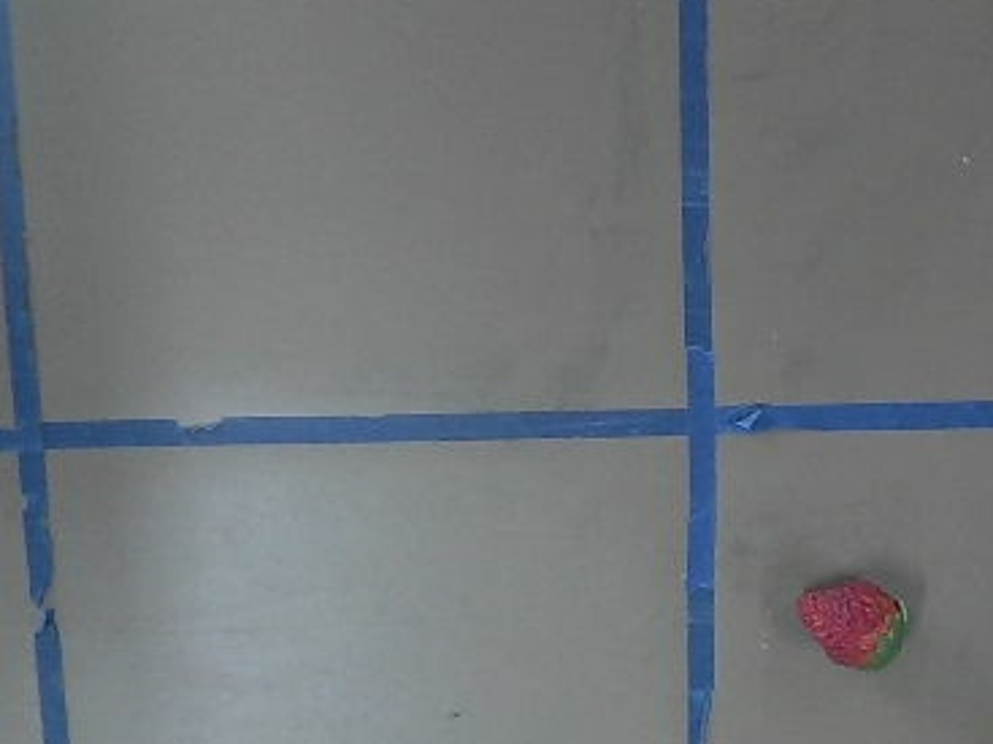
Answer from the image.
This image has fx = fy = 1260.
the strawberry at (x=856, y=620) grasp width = 34 mm.
